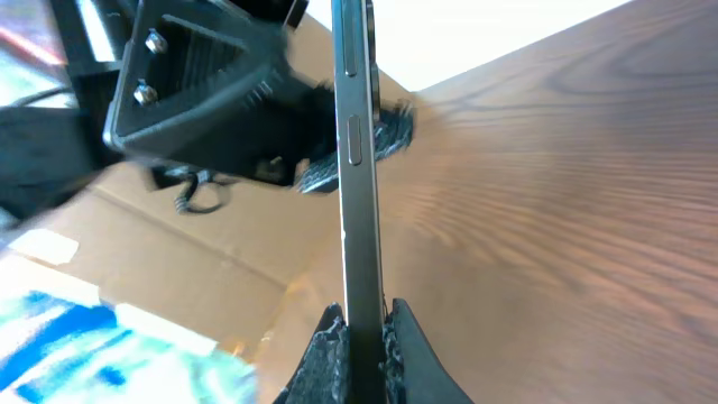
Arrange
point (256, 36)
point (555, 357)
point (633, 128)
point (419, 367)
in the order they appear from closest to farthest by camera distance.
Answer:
point (419, 367) → point (256, 36) → point (555, 357) → point (633, 128)

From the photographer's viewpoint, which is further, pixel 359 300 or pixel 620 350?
pixel 620 350

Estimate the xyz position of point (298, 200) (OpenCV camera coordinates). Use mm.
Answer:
(-145, 0, 935)

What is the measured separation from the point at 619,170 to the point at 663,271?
0.106 metres

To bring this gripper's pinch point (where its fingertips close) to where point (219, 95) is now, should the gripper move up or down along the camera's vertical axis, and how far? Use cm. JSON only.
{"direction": "up", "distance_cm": 6.9}

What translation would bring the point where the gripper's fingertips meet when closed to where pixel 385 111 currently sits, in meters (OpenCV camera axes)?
(0.015, -0.079, 0.086)

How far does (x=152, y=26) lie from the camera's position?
13.2cm

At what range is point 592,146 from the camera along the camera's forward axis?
1.179ft

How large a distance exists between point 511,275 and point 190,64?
33.7cm

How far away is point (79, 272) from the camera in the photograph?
0.806 m

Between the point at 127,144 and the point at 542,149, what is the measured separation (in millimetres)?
416

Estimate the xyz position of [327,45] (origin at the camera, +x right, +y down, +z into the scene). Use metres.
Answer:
(-0.070, -0.382, 0.898)

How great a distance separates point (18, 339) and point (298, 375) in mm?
1055

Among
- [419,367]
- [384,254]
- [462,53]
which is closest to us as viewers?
[419,367]

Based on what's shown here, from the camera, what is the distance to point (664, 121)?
308mm

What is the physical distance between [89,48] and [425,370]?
0.257 meters

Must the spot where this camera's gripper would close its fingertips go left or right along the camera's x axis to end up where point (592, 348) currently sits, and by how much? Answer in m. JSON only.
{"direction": "right", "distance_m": 0.171}

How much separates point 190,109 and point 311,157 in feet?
0.323

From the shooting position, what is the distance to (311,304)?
765 millimetres

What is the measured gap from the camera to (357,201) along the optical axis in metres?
0.086

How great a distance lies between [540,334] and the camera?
0.983ft

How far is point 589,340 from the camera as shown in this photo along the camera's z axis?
0.265 m

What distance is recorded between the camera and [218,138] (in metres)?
0.175

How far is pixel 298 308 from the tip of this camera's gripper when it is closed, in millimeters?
768

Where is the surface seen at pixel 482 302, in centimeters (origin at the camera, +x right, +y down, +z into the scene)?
(13.0, 10.5, 37.1)

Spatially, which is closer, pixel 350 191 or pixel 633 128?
pixel 350 191

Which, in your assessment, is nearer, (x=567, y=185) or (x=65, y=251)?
(x=567, y=185)
